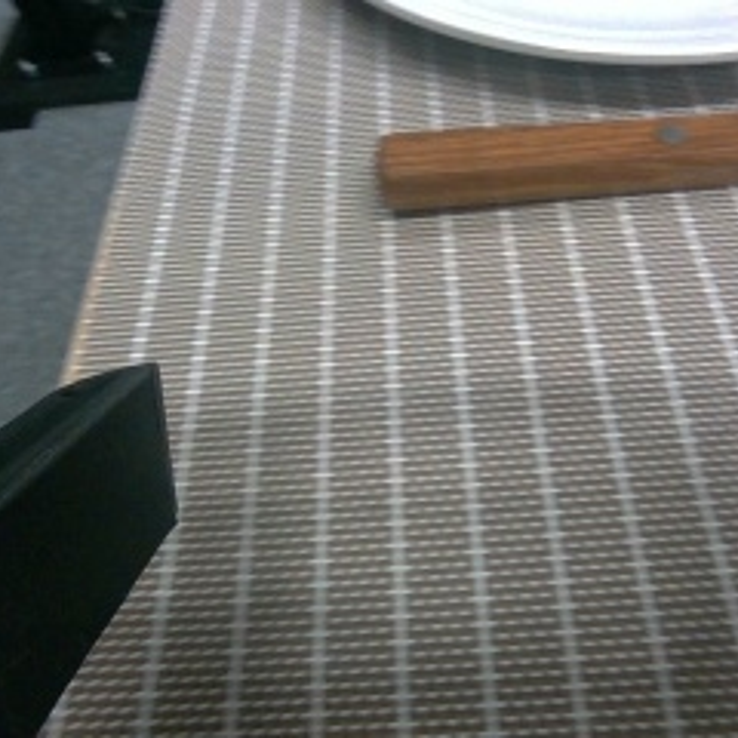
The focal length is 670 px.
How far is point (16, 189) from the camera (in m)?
1.040
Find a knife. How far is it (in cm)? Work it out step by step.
Pixel: (616, 158)
Opposite edges: (729, 112), (735, 182)
Size in the image = √((735 − 729)² + (182 − 112)²) = 70 px
True size ≈ 1.5 cm
Depth = focal length × true size / size in the image = 670 × 1.5 / 70 = 14.4 cm
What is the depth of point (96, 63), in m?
1.212
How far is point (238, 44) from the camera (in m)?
0.186
